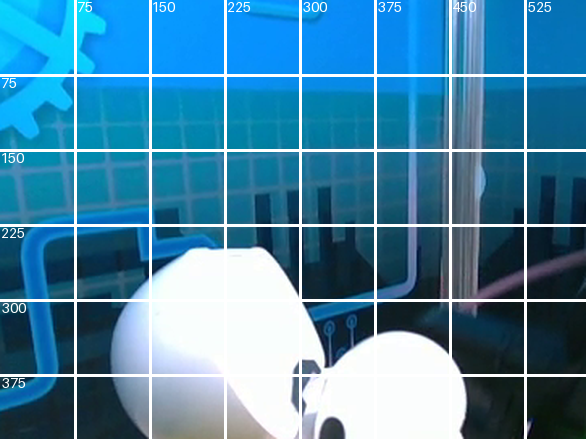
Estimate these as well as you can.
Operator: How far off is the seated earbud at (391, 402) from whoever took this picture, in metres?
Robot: 0.060
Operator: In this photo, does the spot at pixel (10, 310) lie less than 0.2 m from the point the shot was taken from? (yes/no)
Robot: No.
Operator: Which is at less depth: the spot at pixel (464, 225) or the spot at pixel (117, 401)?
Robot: spot at pixel (117, 401)
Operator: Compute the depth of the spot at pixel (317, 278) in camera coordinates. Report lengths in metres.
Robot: 0.736
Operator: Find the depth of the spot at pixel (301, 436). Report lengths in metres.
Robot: 0.059
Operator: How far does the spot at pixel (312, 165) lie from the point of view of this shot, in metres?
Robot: 0.720
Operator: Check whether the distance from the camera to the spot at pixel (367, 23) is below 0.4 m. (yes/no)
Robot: No.
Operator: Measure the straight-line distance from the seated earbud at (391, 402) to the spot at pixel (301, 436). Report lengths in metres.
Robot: 0.009
